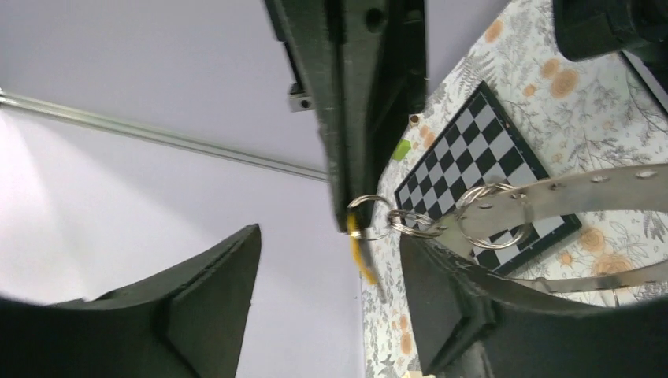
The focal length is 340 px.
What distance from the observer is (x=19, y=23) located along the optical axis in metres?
0.661

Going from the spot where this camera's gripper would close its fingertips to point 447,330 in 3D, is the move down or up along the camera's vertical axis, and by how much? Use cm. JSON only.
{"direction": "down", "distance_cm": 2.8}

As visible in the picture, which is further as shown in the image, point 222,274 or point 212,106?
point 212,106

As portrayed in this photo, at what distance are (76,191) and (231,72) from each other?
45.7 centimetres

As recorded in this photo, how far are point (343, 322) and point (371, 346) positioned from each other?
99 mm

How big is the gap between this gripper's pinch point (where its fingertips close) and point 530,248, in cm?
39.2

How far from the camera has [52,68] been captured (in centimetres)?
74.4

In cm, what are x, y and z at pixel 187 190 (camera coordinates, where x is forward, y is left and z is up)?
(88.5, 38.7, 0.7)

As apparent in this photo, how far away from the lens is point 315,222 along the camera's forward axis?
3.238 ft

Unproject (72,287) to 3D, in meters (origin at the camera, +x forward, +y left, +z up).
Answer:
(0.687, 0.541, -0.194)

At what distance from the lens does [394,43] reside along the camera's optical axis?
0.502ft

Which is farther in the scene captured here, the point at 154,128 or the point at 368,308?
the point at 154,128

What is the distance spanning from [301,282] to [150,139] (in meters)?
0.557

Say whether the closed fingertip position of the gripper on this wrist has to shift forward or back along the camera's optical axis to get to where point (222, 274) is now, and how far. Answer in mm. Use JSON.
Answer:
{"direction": "back", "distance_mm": 33}

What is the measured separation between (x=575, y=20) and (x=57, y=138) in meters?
1.036

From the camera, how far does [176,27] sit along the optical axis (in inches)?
26.34

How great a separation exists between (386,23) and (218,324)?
0.125 m

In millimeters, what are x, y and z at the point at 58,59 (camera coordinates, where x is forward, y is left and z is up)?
(727, 600, 289)

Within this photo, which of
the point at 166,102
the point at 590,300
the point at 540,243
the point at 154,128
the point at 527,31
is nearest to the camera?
the point at 590,300

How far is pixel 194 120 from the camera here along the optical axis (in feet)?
2.894

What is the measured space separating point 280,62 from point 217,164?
0.366 meters

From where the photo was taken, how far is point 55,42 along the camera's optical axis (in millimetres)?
694

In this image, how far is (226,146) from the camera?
0.964 metres

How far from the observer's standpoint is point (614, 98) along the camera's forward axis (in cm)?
40.0

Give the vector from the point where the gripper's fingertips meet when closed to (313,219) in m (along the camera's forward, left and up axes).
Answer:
(0.841, 0.063, -0.059)

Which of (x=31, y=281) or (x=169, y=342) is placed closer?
(x=169, y=342)

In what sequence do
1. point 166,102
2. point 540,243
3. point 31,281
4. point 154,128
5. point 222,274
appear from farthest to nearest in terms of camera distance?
point 154,128, point 166,102, point 31,281, point 540,243, point 222,274
